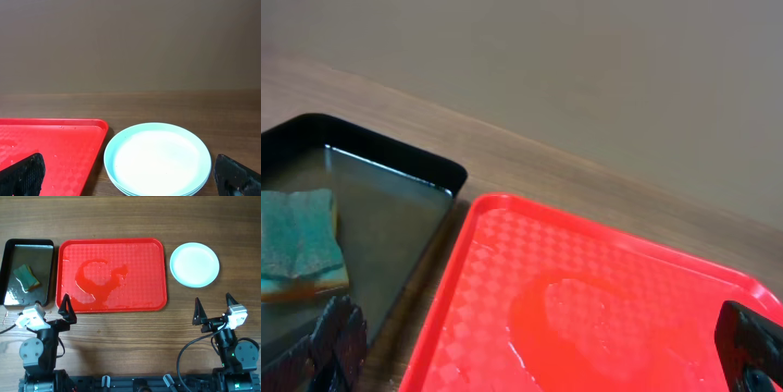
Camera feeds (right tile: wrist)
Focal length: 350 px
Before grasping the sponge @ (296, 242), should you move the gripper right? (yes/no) No.
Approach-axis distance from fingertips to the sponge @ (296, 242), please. 5.7 in.
